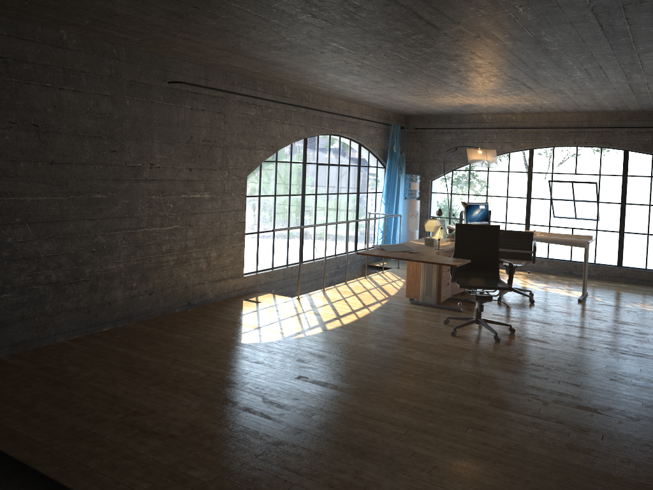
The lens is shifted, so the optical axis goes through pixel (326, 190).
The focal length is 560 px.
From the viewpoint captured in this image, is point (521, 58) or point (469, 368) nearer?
point (469, 368)

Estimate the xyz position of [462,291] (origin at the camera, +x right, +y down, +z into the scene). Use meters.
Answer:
(1.68, 1.26, 6.96)

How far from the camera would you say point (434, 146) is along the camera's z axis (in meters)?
9.87

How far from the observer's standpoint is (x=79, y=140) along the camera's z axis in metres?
4.67

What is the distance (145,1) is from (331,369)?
113 inches

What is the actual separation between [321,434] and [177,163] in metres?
3.27

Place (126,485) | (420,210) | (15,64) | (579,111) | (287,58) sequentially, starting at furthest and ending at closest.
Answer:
(420,210)
(579,111)
(287,58)
(15,64)
(126,485)

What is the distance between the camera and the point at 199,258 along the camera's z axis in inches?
233

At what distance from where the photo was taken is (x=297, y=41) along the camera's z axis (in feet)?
14.8

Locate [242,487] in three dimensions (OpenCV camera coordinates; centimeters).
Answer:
(-39, 138, 262)

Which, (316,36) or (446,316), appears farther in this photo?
(446,316)

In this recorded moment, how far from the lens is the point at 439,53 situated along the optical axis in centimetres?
477

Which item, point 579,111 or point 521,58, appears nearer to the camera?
point 521,58

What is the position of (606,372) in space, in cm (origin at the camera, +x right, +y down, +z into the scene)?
(218, 142, 440)

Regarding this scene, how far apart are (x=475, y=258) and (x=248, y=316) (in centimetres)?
234

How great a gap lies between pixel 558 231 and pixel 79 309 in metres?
18.6

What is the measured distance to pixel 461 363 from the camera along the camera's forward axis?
14.7 ft

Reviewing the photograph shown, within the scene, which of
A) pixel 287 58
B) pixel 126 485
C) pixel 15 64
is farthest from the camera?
pixel 287 58

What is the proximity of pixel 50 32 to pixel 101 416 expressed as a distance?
9.57ft

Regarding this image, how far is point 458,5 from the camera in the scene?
3.40 meters

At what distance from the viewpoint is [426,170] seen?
9.95 meters

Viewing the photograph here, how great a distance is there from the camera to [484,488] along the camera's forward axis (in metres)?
2.69

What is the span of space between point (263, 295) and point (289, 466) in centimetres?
378
